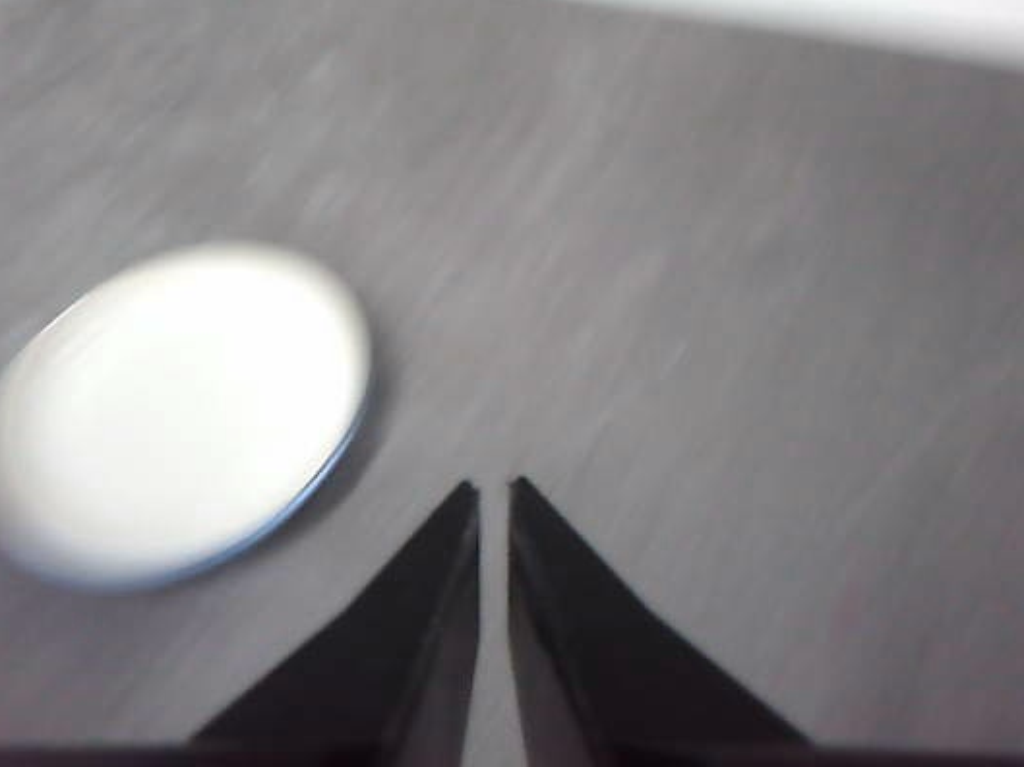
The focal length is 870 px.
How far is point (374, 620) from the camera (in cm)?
8.4
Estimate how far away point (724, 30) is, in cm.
79.6
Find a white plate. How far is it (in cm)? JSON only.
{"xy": [175, 411], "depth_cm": 51.3}
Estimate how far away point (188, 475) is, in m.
0.482
